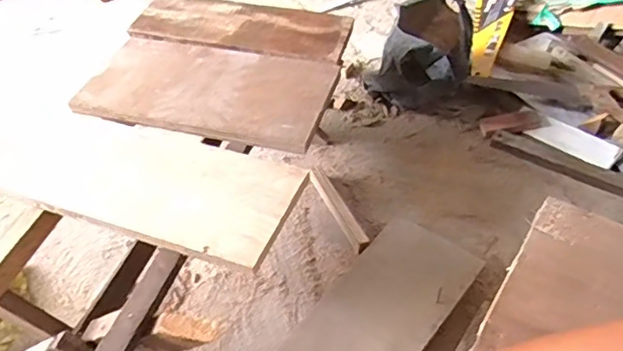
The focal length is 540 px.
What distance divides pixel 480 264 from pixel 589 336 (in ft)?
1.403

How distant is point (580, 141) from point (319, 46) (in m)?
0.478

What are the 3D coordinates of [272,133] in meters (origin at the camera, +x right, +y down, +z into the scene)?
(-0.049, -0.053, 0.675)

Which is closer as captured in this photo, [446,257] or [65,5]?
[446,257]

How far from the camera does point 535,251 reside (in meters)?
0.542

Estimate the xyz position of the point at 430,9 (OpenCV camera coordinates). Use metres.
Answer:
(0.222, -0.309, 1.026)

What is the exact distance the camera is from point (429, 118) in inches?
39.69

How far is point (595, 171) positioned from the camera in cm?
88.5

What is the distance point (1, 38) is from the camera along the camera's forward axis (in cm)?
129.2

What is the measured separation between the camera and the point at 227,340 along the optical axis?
0.710m

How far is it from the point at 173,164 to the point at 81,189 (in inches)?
4.34

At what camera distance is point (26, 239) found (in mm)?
620

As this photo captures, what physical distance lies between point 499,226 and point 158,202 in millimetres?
518

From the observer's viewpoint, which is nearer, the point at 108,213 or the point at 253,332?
the point at 108,213

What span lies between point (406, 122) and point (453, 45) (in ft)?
0.612

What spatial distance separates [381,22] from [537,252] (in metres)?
0.831

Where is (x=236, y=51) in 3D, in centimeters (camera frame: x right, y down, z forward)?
(-11.2, -18.4, 80.9)

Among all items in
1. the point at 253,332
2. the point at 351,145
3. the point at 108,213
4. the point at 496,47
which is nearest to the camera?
the point at 108,213

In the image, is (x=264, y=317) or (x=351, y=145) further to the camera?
(x=351, y=145)

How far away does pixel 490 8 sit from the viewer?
1.182 metres

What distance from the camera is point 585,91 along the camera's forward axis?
995 mm

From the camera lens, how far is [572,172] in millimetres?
900

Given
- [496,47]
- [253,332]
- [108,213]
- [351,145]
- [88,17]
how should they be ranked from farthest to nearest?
[88,17] → [496,47] → [351,145] → [253,332] → [108,213]
